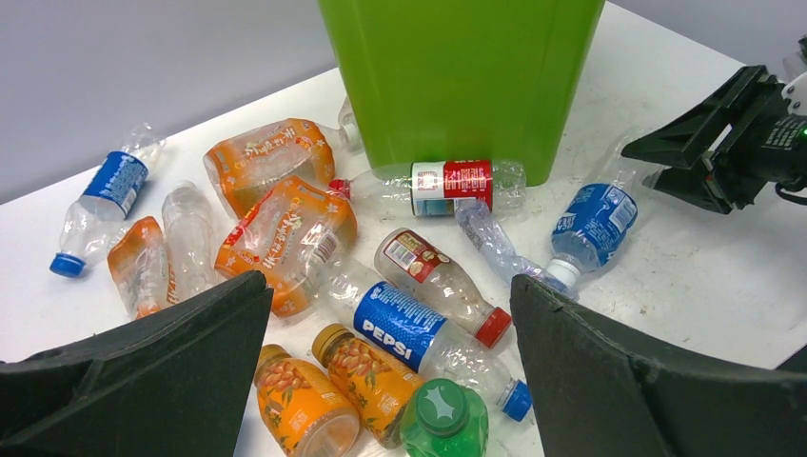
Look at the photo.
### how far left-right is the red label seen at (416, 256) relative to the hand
That's 1.8 centimetres to the right.

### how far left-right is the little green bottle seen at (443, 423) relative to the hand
That's 2.8 centimetres to the right.

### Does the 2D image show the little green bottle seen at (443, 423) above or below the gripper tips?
The little green bottle seen at (443, 423) appears below the gripper tips in the 2D image.

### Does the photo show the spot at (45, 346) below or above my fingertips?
In the photo, the spot at (45, 346) is below the fingertips.

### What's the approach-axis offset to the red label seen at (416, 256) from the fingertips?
The red label seen at (416, 256): 16.1 centimetres.

